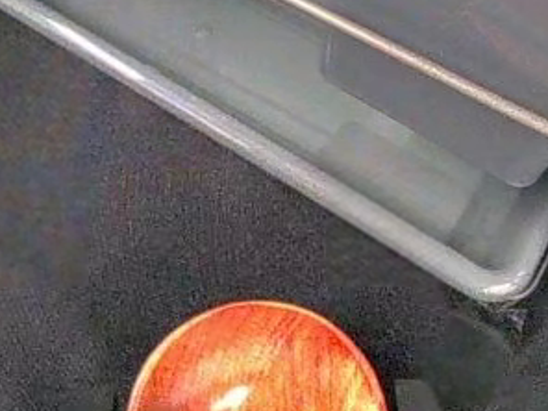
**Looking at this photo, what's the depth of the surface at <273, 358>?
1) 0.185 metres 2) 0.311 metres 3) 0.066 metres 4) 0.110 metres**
1

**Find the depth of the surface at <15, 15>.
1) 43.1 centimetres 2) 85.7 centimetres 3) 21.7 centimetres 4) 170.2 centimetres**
3

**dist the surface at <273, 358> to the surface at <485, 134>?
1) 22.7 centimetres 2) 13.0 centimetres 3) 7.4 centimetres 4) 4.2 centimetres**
3

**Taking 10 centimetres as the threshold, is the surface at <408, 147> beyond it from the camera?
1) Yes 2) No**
1

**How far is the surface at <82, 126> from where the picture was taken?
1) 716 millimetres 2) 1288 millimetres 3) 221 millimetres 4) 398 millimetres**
3

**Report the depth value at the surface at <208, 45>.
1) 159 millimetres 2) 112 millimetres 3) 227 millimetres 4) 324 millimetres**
3

